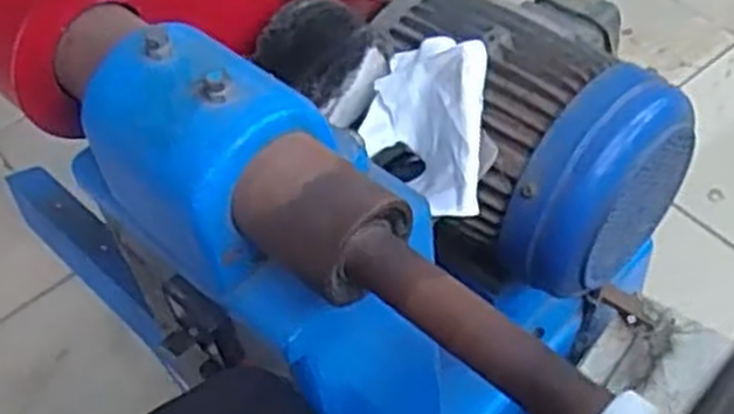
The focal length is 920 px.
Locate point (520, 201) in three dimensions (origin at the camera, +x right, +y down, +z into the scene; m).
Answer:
(0.129, -0.004, 0.777)

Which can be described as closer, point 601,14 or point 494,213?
point 494,213

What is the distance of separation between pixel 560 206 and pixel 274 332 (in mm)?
294

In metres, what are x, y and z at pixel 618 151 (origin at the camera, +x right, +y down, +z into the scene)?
(0.203, -0.045, 0.753)

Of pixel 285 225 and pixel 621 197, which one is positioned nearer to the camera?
pixel 285 225

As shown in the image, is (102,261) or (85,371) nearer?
(102,261)

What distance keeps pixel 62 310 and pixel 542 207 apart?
0.971 meters

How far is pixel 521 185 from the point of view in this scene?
772mm

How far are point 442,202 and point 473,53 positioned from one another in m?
0.124

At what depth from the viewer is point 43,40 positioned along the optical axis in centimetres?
62.3

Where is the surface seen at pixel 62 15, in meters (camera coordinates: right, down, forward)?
(-0.209, -0.131, 0.623)

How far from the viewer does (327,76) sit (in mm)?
730

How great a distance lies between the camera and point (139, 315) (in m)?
1.062

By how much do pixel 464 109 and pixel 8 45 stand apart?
33.9cm

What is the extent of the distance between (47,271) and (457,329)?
3.866 feet

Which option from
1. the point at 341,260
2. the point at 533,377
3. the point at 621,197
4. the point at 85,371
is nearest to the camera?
the point at 533,377

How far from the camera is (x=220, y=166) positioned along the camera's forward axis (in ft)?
1.740

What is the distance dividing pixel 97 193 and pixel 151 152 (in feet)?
0.432

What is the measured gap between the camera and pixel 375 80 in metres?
0.802

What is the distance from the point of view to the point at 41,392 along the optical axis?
1.418 meters

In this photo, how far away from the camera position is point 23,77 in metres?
0.637

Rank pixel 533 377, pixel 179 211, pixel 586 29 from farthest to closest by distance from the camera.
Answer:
pixel 586 29 > pixel 179 211 > pixel 533 377

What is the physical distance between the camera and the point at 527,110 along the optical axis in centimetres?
78.6
